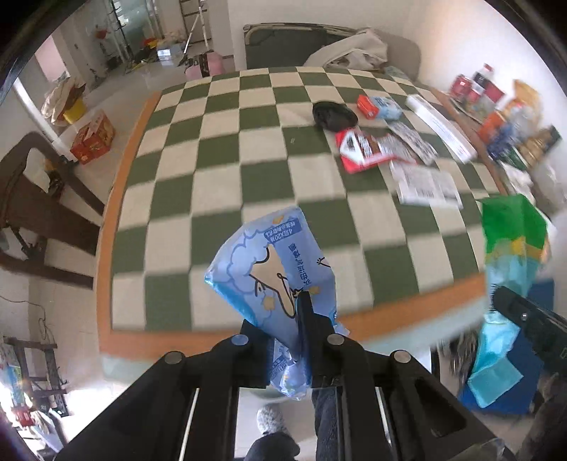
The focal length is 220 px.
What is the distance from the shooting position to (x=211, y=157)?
0.35m

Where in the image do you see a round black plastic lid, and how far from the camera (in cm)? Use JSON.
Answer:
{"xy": [333, 115], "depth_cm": 37.8}

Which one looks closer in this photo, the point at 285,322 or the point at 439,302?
the point at 285,322

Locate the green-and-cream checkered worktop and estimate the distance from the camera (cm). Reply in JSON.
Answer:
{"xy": [220, 170], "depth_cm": 33.5}

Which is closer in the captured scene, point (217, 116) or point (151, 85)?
point (217, 116)

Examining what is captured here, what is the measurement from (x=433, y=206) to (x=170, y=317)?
1.497 ft

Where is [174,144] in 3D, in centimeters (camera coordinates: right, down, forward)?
(-22.1, -19.4, 36.1)

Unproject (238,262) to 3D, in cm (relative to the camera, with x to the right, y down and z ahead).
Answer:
(-1.9, 0.8, 8.5)

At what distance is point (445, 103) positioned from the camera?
0.48m

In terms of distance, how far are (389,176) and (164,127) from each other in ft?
1.57

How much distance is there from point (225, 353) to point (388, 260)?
27.5 centimetres

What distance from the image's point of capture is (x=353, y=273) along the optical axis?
278mm

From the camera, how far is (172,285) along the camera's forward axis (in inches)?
10.52

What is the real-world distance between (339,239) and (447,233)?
8.22 inches

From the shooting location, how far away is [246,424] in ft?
2.45

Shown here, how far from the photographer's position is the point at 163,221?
301 millimetres

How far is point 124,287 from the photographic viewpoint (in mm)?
262

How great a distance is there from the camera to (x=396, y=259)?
11.24 inches

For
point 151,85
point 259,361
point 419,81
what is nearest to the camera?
point 259,361

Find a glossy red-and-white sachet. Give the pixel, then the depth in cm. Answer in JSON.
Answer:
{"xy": [358, 149], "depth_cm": 31.2}
